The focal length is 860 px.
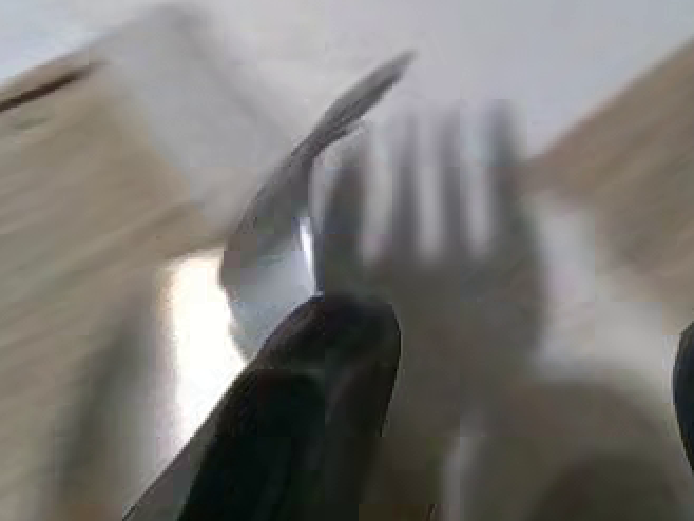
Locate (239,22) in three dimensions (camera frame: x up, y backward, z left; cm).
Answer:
(5.1, -19.0, 2.3)

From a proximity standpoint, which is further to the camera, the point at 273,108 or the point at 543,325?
the point at 273,108

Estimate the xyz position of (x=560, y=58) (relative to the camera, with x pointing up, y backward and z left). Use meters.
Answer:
(0.037, -0.151, -0.039)

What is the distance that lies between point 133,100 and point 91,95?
1.1cm

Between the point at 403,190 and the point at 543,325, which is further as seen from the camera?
the point at 403,190

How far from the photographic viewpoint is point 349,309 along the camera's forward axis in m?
0.112

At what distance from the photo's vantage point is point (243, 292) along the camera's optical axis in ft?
0.461

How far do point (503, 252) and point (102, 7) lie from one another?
12.7 cm

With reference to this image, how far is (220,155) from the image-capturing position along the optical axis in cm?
16.4

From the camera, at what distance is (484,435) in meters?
0.113

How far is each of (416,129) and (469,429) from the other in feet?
0.196

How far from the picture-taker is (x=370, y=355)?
105 millimetres

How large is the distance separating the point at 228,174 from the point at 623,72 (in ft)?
0.238

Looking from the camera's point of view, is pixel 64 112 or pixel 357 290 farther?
pixel 64 112

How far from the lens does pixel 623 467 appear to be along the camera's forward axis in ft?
0.341

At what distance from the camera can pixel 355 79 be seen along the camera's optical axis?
166 mm

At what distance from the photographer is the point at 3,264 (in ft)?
0.534

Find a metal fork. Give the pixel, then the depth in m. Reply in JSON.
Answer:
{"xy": [273, 239], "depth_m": 0.146}
